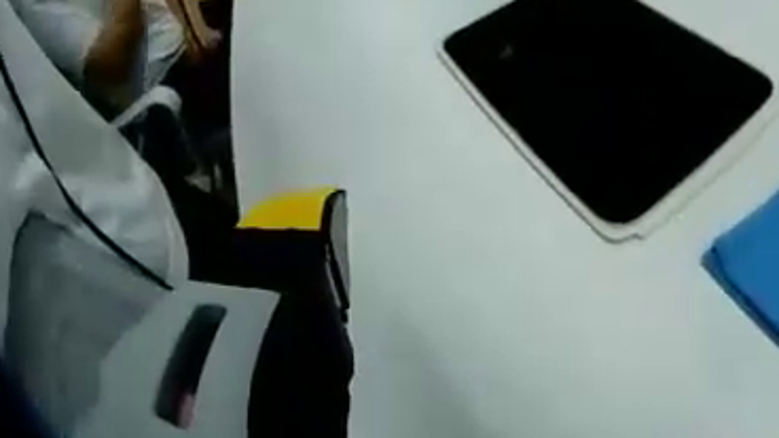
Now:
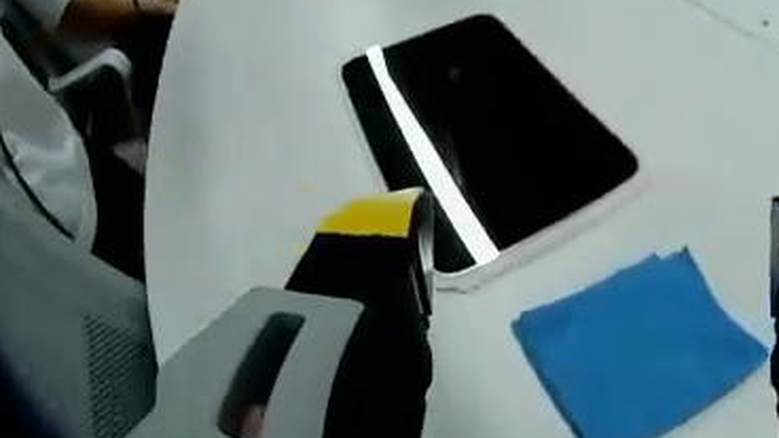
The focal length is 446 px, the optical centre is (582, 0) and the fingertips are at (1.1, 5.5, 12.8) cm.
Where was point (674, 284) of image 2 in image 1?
out of view
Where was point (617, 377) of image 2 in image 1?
out of view
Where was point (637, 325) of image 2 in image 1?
out of view
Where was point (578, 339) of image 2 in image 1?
[765, 256]
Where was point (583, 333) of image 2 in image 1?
[767, 249]
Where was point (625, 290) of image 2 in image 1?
out of view
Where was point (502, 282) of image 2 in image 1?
[675, 221]
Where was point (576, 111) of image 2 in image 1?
[701, 46]
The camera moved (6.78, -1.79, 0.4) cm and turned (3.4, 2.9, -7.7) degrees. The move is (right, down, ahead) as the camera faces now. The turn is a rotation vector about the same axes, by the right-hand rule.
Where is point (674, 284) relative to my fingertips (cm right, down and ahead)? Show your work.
Same point in image 1: out of view, so can't triangulate
Estimated depth: about 20.4 cm
Right of the camera: about 5.0 cm
Down from the camera: about 15.5 cm
Offset = (right, down, depth) - fingertips = (5.0, 15.5, 20.4) - (1.1, 5.5, 12.8) = (3.9, 10.0, 7.6) cm
Is that point where the fingertips would close? no
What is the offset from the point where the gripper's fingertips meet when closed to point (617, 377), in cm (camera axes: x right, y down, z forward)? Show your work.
Same point in image 1: out of view, so can't triangulate
Estimated depth: about 15.9 cm
Right of the camera: about 1.7 cm
Down from the camera: about 18.4 cm
Offset = (right, down, depth) - fingertips = (1.7, 18.4, 15.9) - (1.1, 5.5, 12.8) = (0.6, 12.9, 3.1) cm
Is that point where the fingertips would close? no
